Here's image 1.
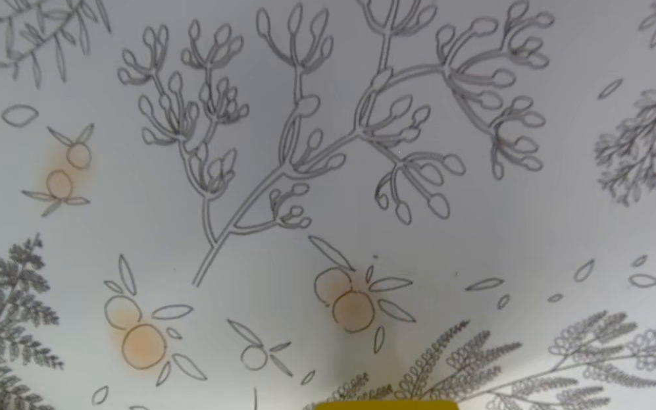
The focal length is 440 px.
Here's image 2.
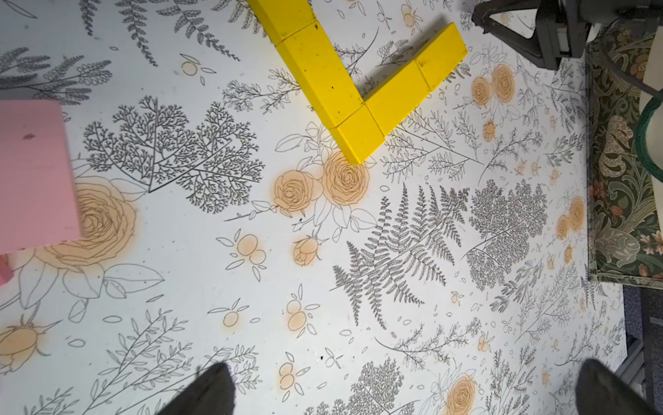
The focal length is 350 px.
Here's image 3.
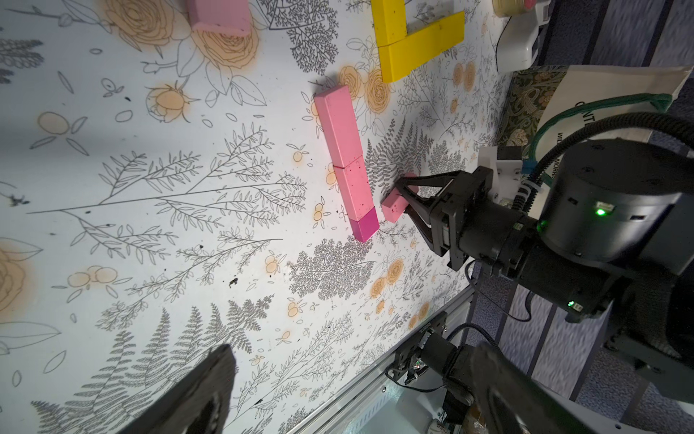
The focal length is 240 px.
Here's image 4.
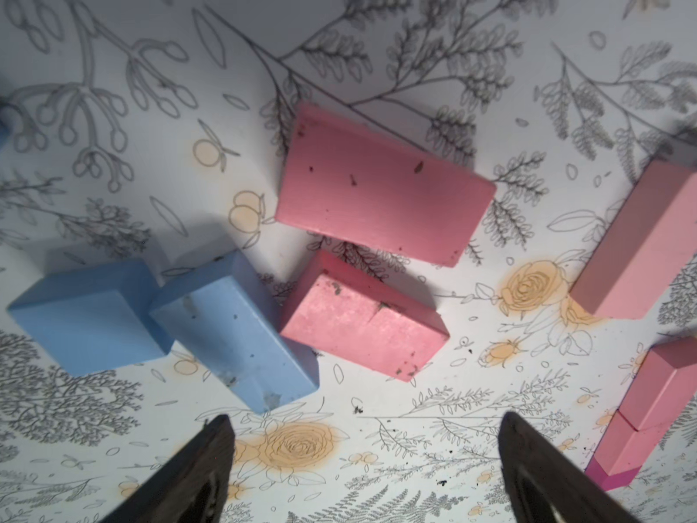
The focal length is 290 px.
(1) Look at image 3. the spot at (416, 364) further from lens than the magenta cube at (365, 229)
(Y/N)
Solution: Y
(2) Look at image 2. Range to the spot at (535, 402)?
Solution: Depth: 40cm.
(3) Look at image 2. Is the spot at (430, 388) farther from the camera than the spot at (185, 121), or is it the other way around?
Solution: My answer is the spot at (430, 388).
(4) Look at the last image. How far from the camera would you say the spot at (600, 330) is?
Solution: Approximately 15cm.
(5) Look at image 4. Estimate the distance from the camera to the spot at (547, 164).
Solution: The depth is 10cm.
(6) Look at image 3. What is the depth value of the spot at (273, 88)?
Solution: Roughly 18cm.
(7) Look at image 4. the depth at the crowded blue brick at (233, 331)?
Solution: Its depth is about 10cm.
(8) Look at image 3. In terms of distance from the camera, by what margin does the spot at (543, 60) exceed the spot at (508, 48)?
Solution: About 18cm.
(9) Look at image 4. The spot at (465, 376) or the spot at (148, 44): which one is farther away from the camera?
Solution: The spot at (465, 376) is the more distant one.
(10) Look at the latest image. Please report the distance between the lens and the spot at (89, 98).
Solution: 8cm, roughly.
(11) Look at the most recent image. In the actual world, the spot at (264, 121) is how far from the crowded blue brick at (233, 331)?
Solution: 6cm or so.
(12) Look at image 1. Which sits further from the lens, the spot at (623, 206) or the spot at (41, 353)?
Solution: The spot at (41, 353) is deeper.
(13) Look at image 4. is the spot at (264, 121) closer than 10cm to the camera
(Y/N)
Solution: Y
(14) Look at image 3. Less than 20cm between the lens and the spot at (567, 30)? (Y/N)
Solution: N
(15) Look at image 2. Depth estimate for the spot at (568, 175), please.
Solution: About 41cm.
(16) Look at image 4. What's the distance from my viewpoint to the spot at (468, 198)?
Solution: Roughly 9cm from the viewpoint.
